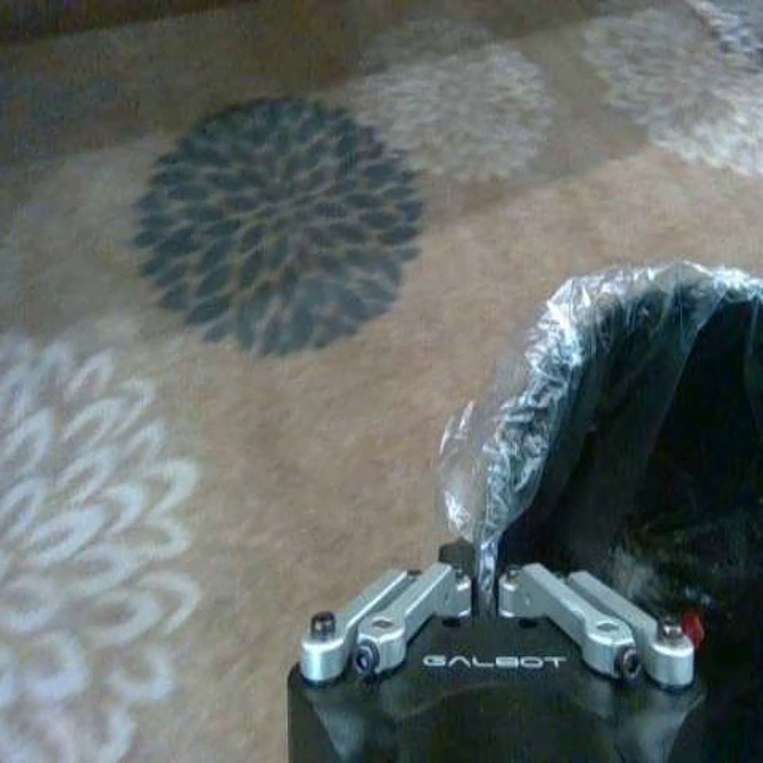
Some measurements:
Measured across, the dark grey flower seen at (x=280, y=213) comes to 35.0 centimetres.
